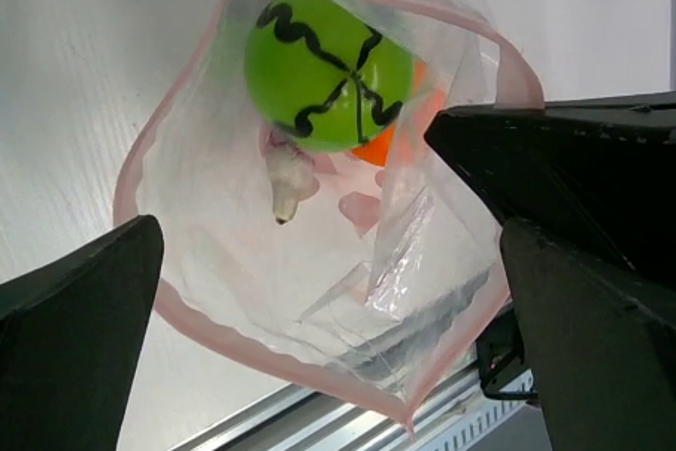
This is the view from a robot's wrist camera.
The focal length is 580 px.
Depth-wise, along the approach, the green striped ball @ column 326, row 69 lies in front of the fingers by 4.6 in.
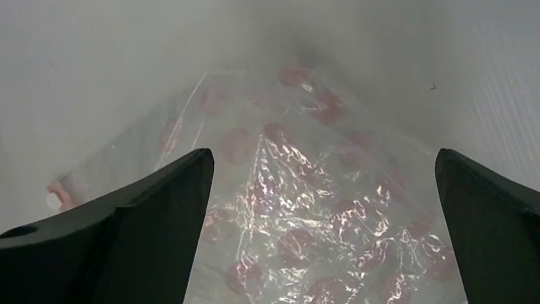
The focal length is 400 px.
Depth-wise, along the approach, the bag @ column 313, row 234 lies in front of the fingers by 1.7 in.
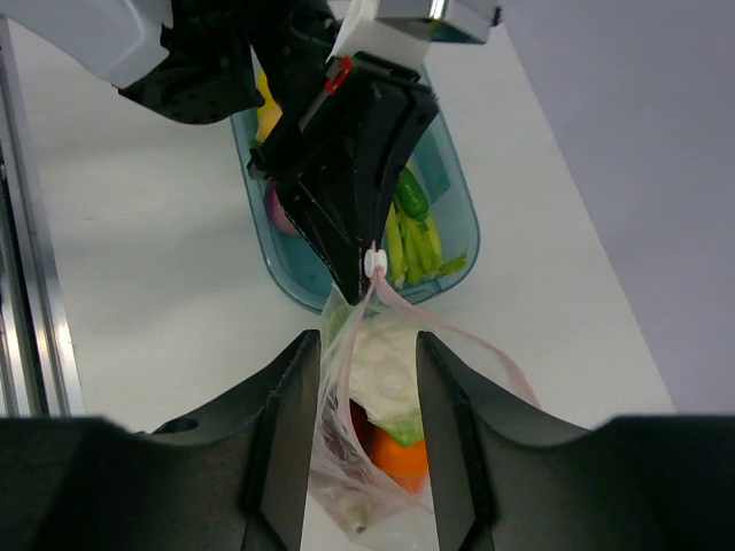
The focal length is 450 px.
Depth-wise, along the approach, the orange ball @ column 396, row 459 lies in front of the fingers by 1.5 in.
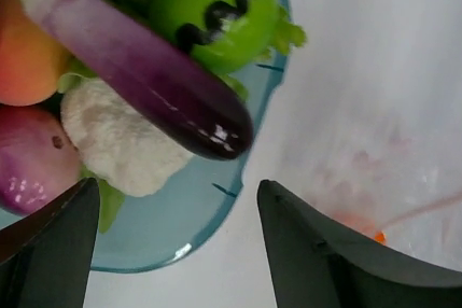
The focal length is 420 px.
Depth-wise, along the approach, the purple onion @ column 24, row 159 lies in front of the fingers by 3.0 in.
